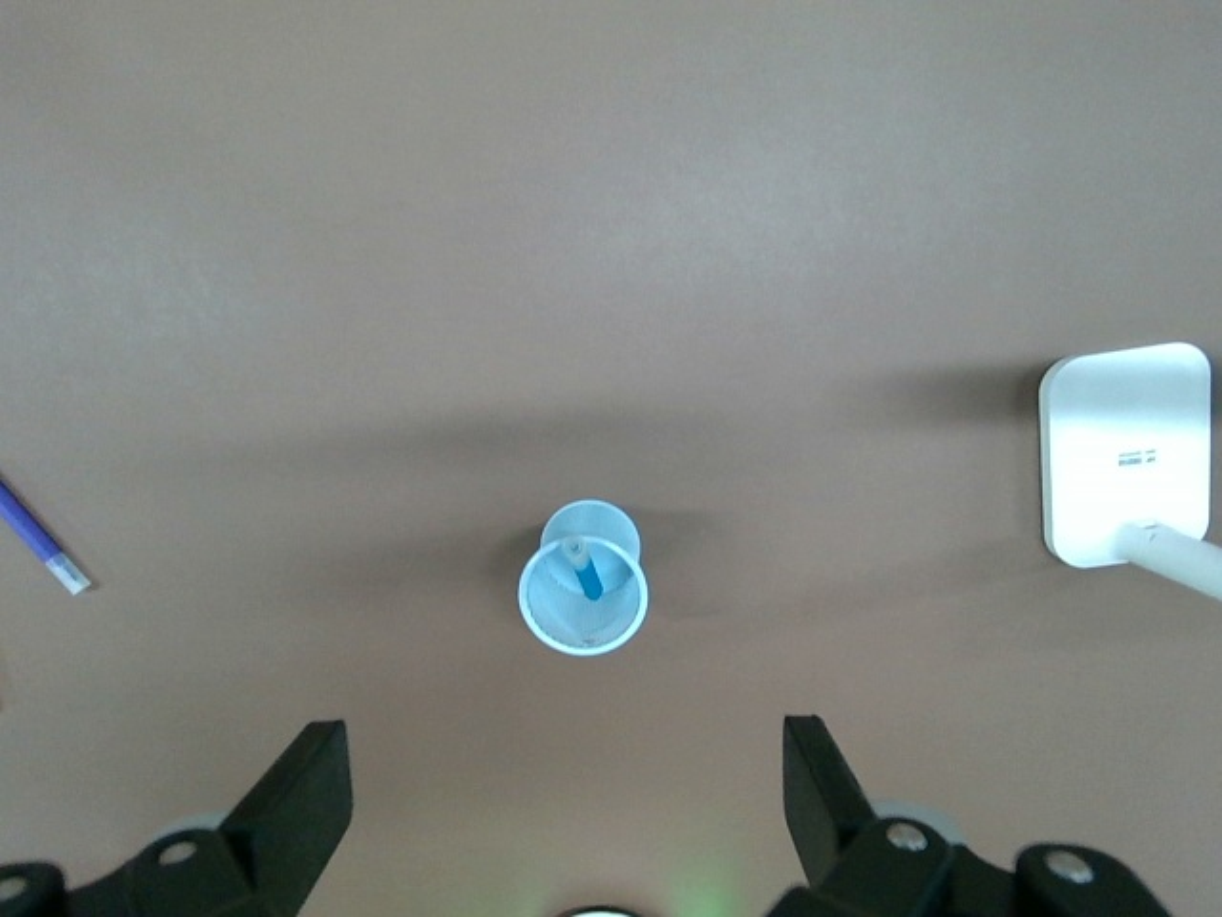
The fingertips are 431 mm off the work surface.
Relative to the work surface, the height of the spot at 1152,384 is 16 mm.
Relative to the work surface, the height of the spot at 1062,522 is 17 mm.
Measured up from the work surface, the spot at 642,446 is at 0 mm.
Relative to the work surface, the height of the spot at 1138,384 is 16 mm.
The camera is 577 mm above the work surface.
